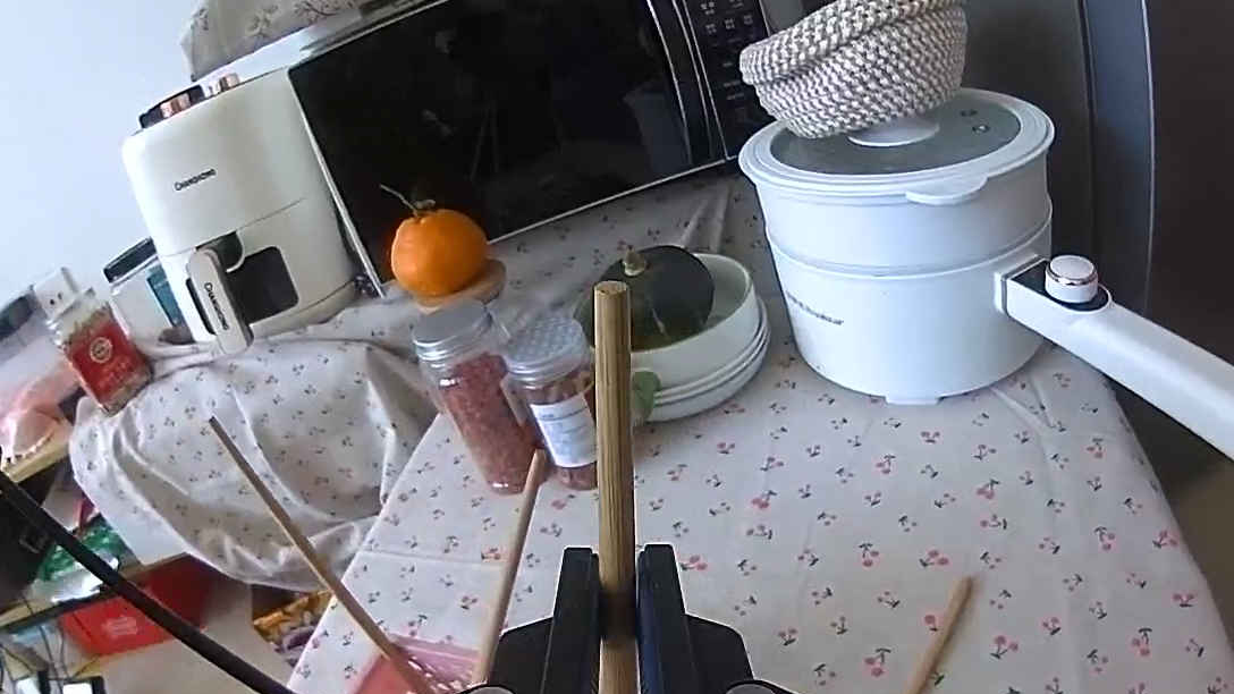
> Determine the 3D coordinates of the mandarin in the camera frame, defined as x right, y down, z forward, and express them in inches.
-5.8, -4.3, 21.5
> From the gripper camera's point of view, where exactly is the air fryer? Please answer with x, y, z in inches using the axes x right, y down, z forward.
-16.7, -7.2, 25.2
